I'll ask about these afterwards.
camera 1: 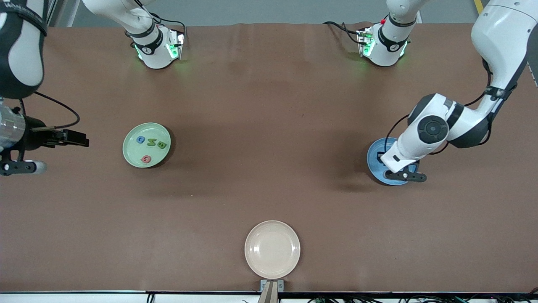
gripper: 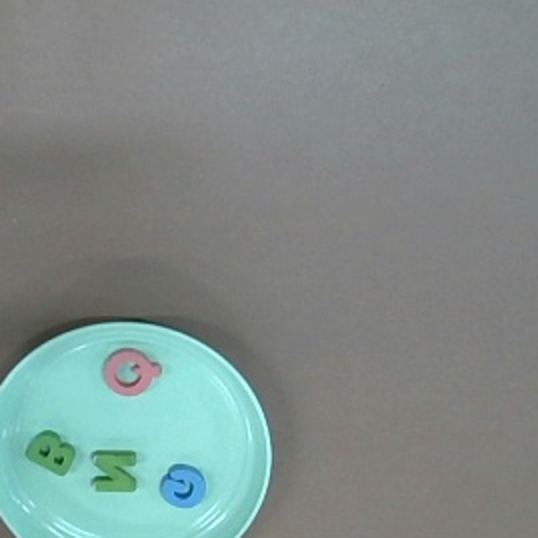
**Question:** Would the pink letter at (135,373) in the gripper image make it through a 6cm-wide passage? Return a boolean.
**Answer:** true

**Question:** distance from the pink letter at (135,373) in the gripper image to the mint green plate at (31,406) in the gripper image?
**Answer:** Straight line: 7.7cm.

